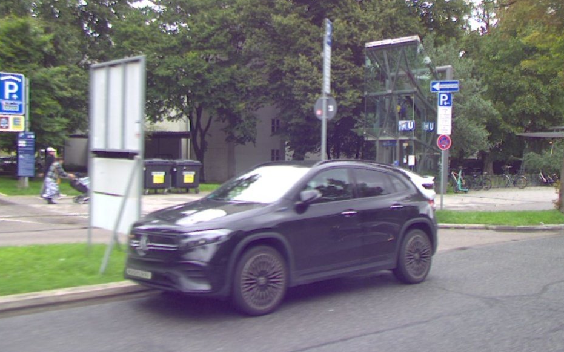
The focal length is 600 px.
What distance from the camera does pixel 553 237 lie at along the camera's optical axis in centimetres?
1316

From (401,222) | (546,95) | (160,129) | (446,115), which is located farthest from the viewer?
(160,129)

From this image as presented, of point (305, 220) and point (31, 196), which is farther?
point (31, 196)

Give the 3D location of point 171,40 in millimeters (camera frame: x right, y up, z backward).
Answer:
(-6407, 7515, -34441)

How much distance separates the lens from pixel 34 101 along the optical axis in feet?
80.6

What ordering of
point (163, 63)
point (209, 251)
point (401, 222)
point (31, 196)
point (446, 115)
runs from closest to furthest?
1. point (209, 251)
2. point (401, 222)
3. point (31, 196)
4. point (446, 115)
5. point (163, 63)

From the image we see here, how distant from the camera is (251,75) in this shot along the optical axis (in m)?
35.3

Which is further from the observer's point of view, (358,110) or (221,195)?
(358,110)

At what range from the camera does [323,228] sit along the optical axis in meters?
6.83

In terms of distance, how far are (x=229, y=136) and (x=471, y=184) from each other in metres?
18.1

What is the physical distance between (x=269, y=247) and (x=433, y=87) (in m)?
12.2

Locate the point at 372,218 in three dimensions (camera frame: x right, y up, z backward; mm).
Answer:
(1127, -504, -7500)

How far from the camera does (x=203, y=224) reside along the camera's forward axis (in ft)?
20.3

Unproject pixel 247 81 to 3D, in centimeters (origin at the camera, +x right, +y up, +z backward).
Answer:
(-206, 540, -3542)

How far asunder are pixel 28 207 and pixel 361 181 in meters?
12.9

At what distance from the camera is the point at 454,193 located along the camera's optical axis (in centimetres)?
2574

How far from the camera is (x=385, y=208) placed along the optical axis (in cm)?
764

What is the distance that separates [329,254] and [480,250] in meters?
5.12

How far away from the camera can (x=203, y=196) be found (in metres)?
7.68

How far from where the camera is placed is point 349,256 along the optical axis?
7143mm

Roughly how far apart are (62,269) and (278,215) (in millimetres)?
3365

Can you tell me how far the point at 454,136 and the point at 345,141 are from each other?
16989 millimetres

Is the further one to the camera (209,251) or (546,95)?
(546,95)
